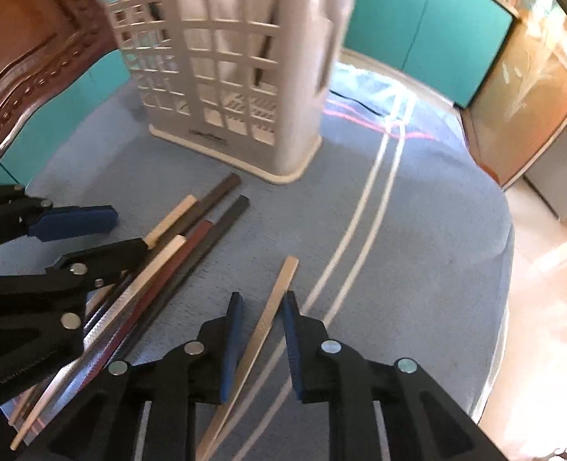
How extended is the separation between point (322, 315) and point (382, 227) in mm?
63

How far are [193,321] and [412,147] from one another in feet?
0.619

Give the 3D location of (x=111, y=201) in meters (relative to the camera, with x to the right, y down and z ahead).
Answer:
(-0.112, -0.020, 0.137)

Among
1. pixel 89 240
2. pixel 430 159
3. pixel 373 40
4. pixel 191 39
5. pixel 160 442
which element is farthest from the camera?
pixel 373 40

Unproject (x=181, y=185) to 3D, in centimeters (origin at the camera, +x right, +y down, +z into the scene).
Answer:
(-6.4, -2.9, 14.8)

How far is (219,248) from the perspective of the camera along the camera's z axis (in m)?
0.132

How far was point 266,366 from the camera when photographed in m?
0.107

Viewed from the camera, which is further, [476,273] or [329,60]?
[476,273]

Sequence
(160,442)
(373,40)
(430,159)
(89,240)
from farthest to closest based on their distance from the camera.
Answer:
1. (373,40)
2. (430,159)
3. (89,240)
4. (160,442)

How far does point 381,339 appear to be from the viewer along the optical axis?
0.378 ft

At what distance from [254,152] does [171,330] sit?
10.9 cm

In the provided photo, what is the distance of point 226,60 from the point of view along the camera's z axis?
9.3cm

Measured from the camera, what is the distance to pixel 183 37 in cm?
8.6

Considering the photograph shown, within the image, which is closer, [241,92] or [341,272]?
[241,92]

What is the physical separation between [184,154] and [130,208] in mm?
53

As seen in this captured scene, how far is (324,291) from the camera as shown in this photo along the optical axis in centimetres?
12.6

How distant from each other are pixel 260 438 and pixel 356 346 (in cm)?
6.7

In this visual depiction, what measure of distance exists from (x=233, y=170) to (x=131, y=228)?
2.92 inches

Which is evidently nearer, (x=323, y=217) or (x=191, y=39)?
(x=191, y=39)

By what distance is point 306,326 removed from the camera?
0.305 ft

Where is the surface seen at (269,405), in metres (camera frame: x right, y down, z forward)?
(-0.005, 0.083, 0.099)

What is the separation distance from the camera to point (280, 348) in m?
0.112

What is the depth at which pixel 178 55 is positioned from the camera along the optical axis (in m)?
0.097
